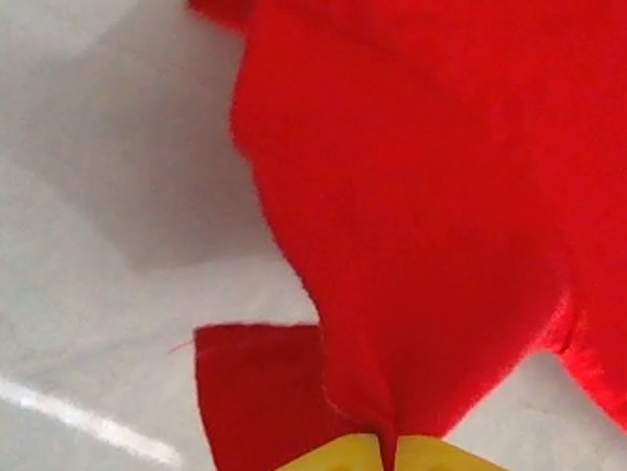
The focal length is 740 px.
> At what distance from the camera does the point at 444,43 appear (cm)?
26.4
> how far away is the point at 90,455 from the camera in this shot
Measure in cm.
25.3
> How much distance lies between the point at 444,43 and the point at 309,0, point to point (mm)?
56
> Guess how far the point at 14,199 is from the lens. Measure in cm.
21.5
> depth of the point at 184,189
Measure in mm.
239
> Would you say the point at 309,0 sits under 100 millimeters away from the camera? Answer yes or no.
No.
